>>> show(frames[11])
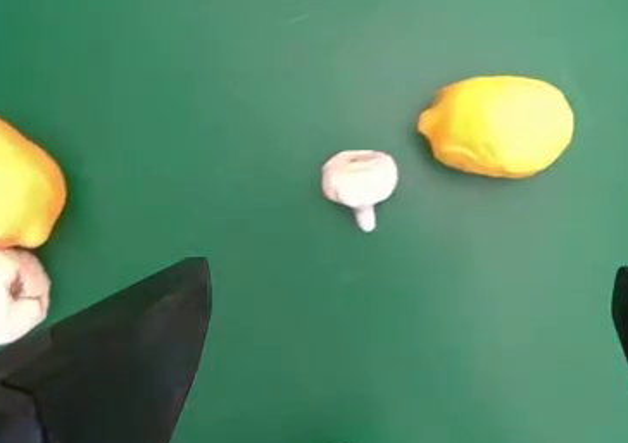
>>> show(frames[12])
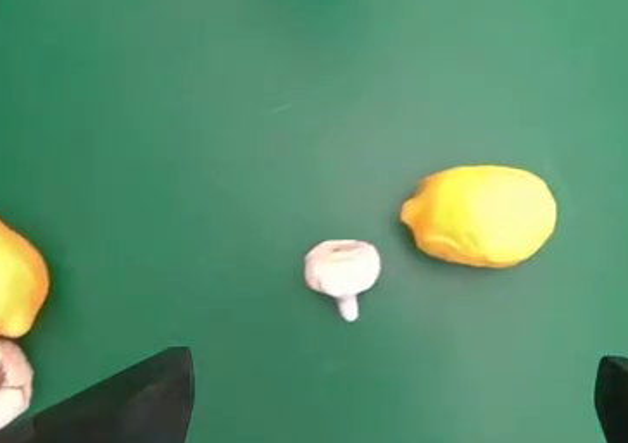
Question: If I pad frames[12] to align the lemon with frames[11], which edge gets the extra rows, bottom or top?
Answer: bottom

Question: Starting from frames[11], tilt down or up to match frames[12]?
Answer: up

